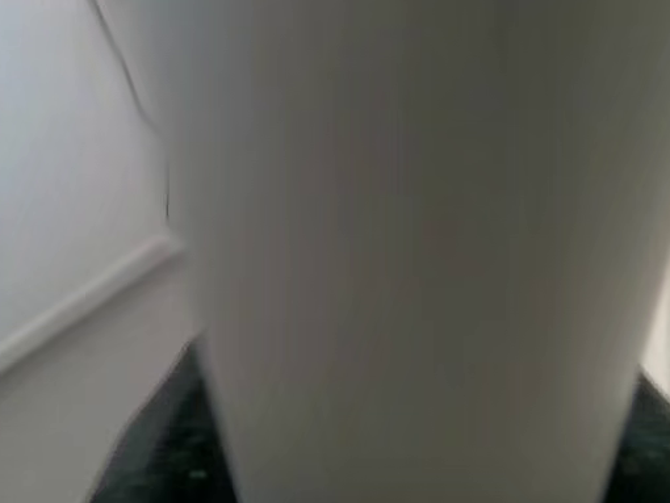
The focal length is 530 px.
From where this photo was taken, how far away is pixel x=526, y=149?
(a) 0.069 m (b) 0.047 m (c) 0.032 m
b

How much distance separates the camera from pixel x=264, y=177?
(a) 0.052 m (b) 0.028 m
a

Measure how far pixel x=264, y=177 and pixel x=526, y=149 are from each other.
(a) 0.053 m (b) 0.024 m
b

